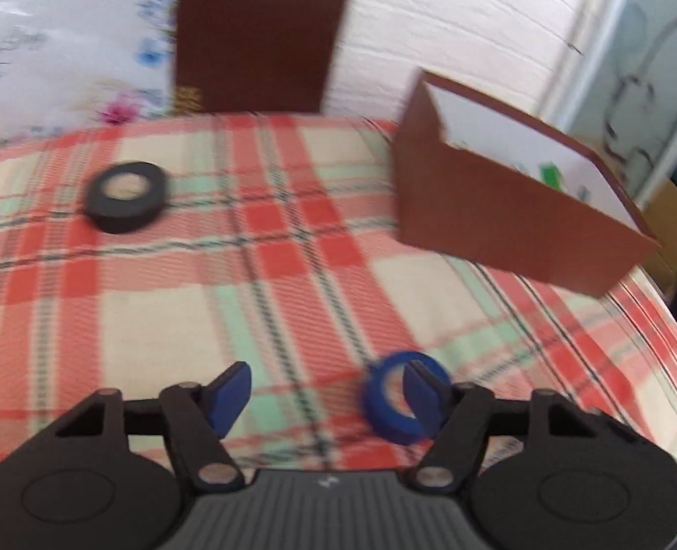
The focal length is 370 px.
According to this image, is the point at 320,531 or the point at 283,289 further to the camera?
the point at 283,289

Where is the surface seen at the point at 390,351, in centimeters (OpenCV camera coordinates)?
(3.5, 5.0, 23.7)

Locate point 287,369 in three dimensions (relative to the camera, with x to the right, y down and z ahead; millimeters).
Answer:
(-30, 56, 211)

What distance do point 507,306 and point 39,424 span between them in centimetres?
35.4

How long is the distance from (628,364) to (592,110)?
2.248ft

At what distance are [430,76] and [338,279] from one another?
10.27 inches

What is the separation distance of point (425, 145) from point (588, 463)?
275 millimetres

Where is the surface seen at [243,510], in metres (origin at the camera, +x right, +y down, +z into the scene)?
(-0.015, 0.038, 0.049)

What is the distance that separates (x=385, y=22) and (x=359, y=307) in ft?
1.341

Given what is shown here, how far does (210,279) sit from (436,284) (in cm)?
17.5

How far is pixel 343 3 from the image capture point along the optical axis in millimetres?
361

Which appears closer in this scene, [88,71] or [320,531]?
[320,531]

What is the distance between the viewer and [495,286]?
31.1 centimetres

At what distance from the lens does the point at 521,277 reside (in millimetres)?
334

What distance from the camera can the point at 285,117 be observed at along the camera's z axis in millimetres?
417

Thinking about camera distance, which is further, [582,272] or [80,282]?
[582,272]

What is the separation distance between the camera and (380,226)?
322 millimetres

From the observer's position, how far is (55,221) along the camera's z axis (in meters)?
0.232

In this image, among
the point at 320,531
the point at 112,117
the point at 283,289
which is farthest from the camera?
the point at 112,117

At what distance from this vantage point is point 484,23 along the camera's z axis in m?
0.456

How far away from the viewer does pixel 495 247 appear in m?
0.308

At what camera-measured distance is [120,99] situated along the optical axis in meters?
0.340

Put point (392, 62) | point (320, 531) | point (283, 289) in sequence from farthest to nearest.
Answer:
point (392, 62), point (283, 289), point (320, 531)
